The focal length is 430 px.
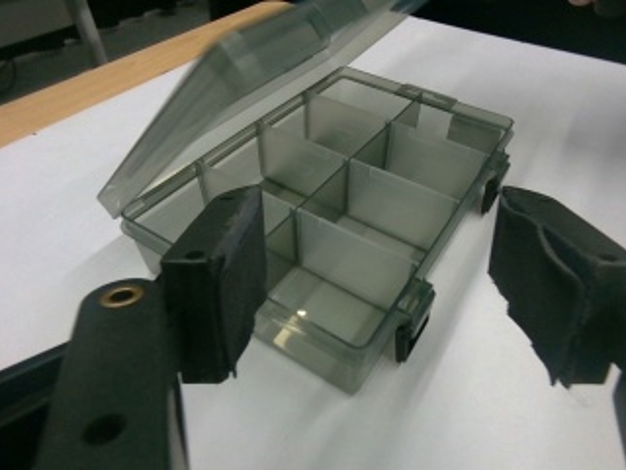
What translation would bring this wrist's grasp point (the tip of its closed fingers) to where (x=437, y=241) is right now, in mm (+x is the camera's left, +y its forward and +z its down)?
(-35, 73, 1)

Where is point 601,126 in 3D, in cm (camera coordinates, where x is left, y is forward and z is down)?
(-23.8, 32.9, -9.0)

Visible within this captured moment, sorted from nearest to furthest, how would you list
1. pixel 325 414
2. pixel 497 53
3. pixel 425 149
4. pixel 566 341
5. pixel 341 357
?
pixel 566 341
pixel 341 357
pixel 325 414
pixel 425 149
pixel 497 53

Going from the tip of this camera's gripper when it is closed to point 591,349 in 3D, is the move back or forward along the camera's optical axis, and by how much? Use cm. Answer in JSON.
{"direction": "back", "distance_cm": 3.7}

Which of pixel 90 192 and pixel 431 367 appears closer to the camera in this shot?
pixel 431 367

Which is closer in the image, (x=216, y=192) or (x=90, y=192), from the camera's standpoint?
(x=216, y=192)

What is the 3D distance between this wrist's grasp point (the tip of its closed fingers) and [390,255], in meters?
0.073

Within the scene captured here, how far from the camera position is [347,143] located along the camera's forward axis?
28.0cm

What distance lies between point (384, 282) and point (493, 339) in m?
0.060

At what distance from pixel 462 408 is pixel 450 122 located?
0.184 metres

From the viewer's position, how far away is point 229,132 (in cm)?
24.1

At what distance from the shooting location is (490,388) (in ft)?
0.587

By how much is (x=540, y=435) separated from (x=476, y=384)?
0.101ft

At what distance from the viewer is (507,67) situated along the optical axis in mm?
407

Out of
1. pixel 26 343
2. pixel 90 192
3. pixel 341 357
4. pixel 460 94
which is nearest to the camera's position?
pixel 341 357

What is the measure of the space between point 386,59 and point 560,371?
39.7cm

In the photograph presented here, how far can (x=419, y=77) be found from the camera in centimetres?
39.1

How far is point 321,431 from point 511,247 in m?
0.115

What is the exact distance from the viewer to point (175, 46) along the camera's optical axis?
484 mm

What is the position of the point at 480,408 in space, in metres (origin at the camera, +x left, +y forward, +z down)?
(-0.071, 0.173, 0.073)

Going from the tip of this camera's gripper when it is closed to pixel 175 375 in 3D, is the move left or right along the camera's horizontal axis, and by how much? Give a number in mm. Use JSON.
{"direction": "left", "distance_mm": 41}

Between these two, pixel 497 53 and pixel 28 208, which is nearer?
pixel 28 208

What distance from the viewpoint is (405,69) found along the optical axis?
40.2cm

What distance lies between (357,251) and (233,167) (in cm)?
10.1

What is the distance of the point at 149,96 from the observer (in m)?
0.361

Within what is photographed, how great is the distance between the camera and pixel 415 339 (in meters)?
0.188

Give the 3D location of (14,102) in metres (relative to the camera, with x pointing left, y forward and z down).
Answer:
(0.260, 0.393, -0.116)
